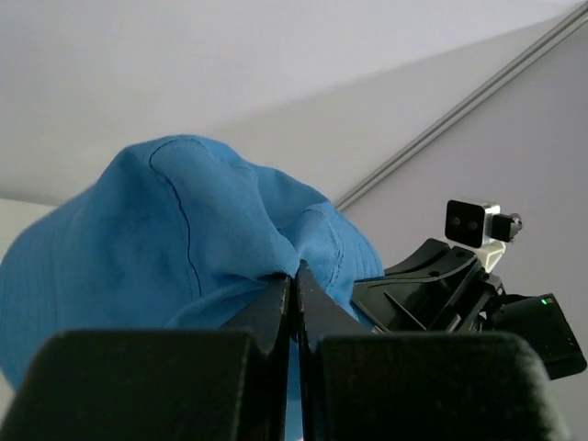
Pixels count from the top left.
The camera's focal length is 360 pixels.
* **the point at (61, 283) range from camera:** 16.0 cm.
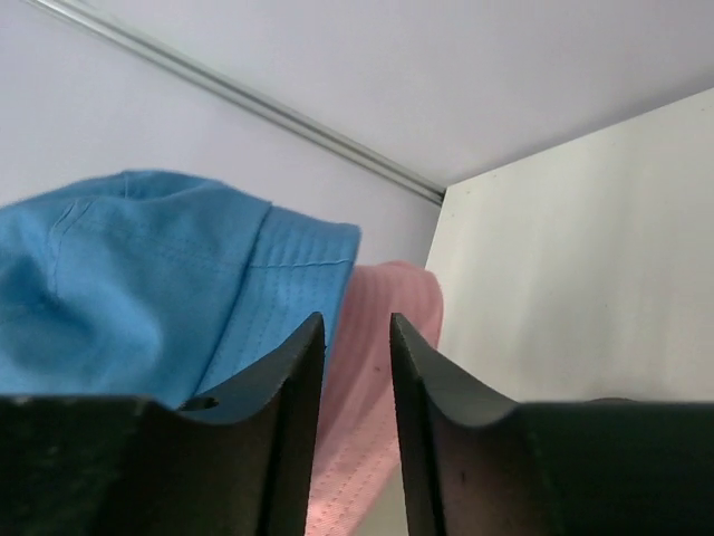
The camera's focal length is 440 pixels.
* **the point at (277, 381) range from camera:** 8.8 cm.
